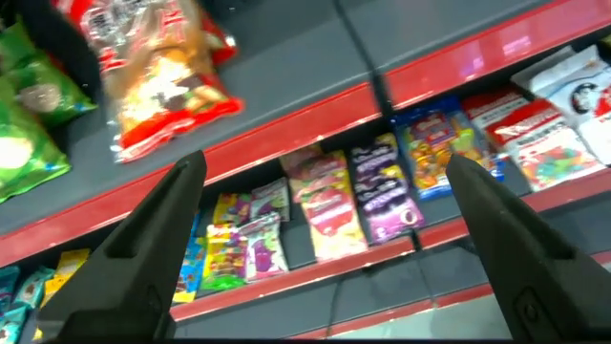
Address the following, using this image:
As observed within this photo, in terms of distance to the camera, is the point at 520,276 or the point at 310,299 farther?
the point at 310,299

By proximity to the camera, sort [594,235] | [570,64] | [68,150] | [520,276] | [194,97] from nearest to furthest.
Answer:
[520,276], [194,97], [68,150], [570,64], [594,235]

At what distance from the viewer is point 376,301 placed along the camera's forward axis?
37.12 inches

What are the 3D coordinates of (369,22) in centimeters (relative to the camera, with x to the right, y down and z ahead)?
(7.5, -18.4, 36.6)

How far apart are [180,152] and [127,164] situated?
8.7cm

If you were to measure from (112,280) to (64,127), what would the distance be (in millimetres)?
586

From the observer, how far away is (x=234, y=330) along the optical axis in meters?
1.053

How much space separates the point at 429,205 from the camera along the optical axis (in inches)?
25.05

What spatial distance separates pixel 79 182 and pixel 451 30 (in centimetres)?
48.1

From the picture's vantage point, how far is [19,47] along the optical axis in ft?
1.501

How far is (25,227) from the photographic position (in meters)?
0.420

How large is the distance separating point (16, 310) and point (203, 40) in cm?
98.2

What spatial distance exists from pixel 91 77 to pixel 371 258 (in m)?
0.638

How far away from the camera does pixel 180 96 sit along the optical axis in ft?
1.172

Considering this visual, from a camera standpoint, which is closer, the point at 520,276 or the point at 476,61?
the point at 520,276

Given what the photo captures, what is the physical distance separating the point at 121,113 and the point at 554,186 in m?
0.719

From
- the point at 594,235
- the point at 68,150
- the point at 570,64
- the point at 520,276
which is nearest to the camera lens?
the point at 520,276

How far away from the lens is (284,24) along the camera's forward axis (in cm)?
44.0

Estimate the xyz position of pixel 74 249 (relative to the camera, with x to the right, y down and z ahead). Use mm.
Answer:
(-658, 198, 892)

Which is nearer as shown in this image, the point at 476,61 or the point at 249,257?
the point at 476,61

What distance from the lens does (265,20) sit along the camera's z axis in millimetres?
467

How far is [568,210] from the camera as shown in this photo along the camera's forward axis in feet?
2.951

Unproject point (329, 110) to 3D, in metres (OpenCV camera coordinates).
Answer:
(0.025, -0.072, 0.326)
